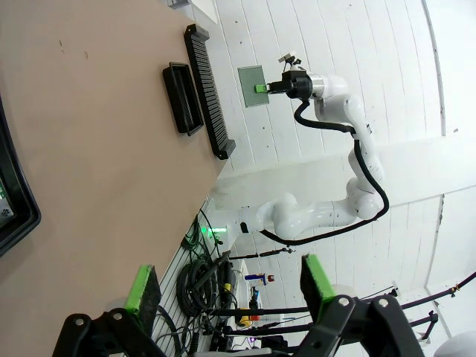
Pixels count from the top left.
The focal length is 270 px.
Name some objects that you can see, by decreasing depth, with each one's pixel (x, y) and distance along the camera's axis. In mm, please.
1. black slotted rack: [195, 36], 826 mm
2. small black tray: [182, 95], 699 mm
3. black plastic tray: [26, 216], 199 mm

